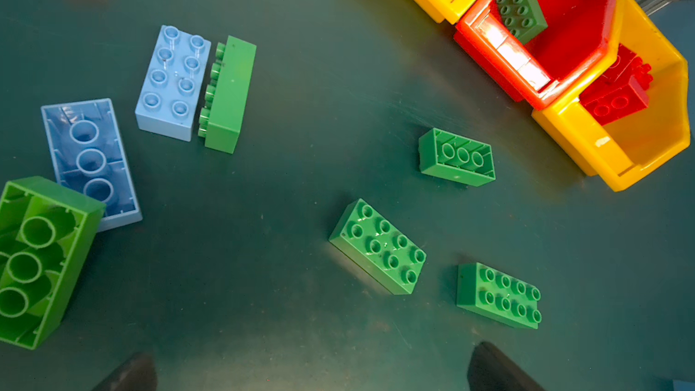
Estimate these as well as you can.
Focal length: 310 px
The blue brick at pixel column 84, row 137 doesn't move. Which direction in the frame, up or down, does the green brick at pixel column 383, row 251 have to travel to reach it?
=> up
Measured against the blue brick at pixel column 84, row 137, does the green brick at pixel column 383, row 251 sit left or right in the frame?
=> right
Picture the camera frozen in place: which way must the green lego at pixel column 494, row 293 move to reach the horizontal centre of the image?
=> left
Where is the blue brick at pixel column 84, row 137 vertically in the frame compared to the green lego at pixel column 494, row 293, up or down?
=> up
